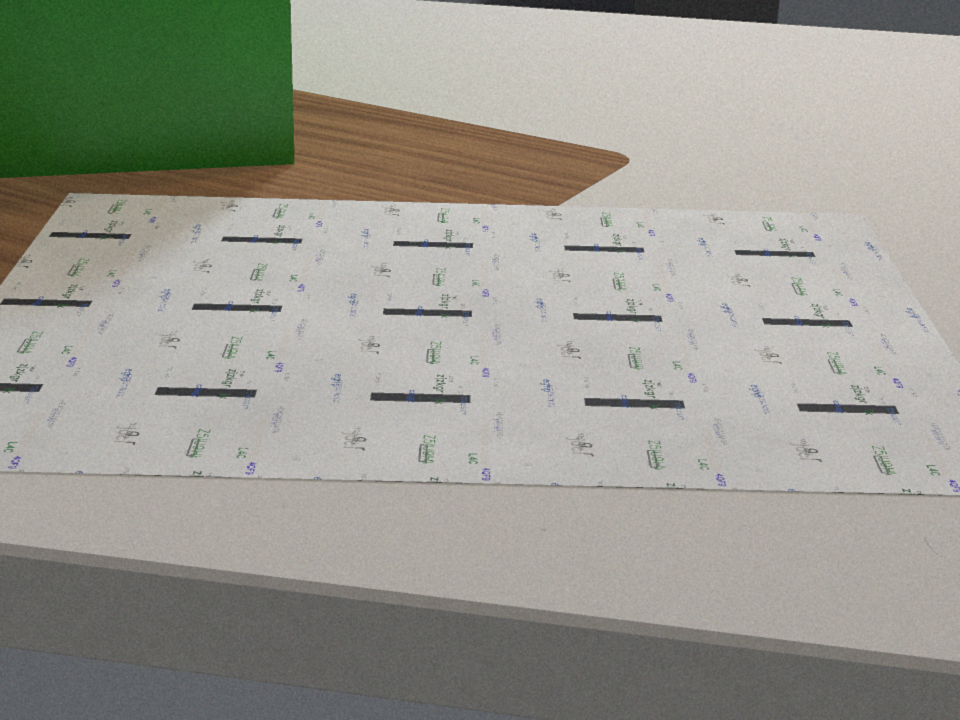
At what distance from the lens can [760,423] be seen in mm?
421

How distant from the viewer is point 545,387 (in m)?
0.438

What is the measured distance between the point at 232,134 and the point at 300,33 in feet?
0.747

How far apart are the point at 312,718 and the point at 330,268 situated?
121.7 centimetres

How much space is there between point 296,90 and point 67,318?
269 mm

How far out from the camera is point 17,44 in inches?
22.47

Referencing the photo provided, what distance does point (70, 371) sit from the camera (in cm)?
43.9

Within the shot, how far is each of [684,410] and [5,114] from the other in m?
0.300

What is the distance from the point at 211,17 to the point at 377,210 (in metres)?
0.099

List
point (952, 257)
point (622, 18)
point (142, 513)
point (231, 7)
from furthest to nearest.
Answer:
point (622, 18)
point (231, 7)
point (952, 257)
point (142, 513)

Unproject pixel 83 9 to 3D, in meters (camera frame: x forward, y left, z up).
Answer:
(0.571, 0.147, 0.130)

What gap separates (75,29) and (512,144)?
183 millimetres

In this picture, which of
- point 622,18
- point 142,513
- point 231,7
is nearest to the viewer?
point 142,513

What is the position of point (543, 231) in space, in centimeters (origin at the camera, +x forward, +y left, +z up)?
(55.3, -2.3, 4.6)

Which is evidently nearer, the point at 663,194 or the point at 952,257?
the point at 952,257

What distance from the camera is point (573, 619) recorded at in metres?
0.337

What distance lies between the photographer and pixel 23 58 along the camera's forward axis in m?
0.573

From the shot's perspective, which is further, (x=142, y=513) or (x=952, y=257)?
(x=952, y=257)

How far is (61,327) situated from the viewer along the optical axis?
1.529 ft

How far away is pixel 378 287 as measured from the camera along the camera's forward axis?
0.501 m

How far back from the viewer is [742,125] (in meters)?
0.683

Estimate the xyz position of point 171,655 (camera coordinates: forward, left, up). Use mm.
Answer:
(360, 72, -69)
